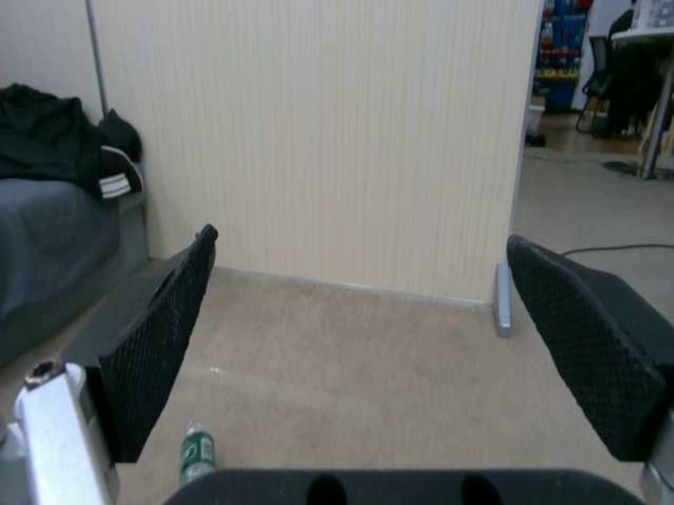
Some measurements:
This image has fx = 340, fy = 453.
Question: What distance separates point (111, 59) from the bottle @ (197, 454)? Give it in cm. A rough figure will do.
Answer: Estimated: 104 cm.

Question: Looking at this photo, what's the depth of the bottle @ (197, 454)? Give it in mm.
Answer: About 569 mm from the camera.

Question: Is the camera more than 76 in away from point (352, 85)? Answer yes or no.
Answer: no

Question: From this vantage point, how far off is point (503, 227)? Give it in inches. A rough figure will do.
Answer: Roughly 39 in from the viewpoint.

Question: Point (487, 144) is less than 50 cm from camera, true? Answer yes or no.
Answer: no

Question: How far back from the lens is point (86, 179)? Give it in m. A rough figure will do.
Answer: 0.97 m.

